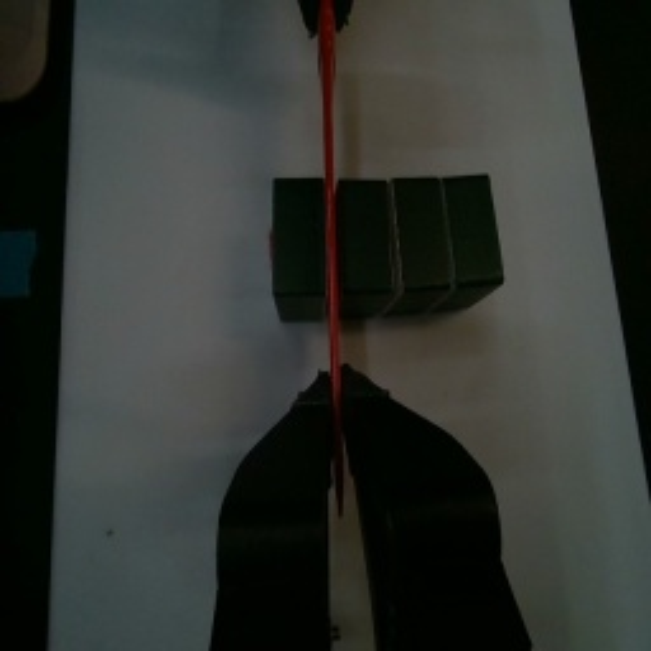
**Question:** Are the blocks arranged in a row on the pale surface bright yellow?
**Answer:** No, they are dark green.

**Question:** Figure out whether point x=143, y=82 or the point at pixel x=408, y=247 is nearer the camera.
**Answer:** the point at pixel x=408, y=247

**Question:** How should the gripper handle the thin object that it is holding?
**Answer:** It should maintain a firm, steady grip near the end of the object and avoid twisting or bending it.

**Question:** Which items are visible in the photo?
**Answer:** Dark green blocks, a thin red blade-like object, black gripper fingers, a pale surface and a piece of blue material.

